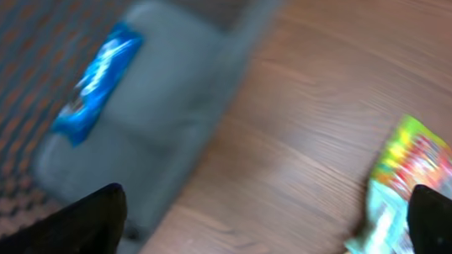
How much lateral travel brings the tool tip in line with the blue Oreo packet seen at 75,120?
Options: 28.1 centimetres left | 28.1 centimetres right
Answer: 28.1 centimetres left
How far forward until the jaws are level with the blue Oreo packet seen at 75,120?
Options: 28.1 centimetres | 17.0 centimetres
Answer: 28.1 centimetres
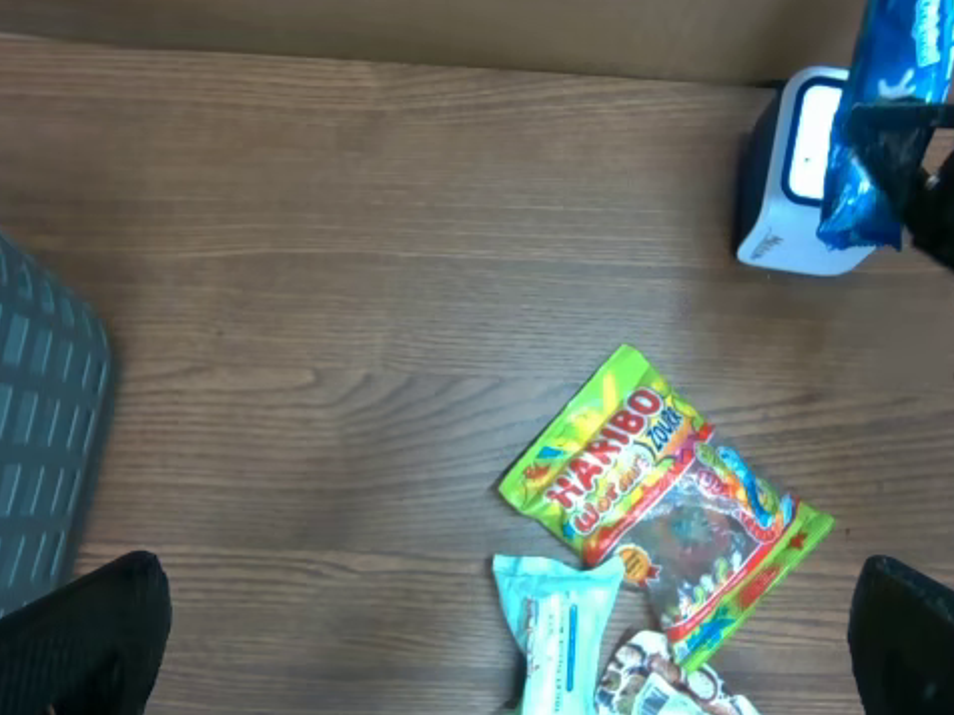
How much lateral travel brings the tool tip in line with the blue Oreo packet seen at 924,29?
Options: 20.8 centimetres left | 20.8 centimetres right
Answer: 20.8 centimetres right
How far forward until the jaws are level with the blue Oreo packet seen at 924,29?
Options: 43.1 centimetres | 28.7 centimetres | 19.1 centimetres
Answer: 28.7 centimetres
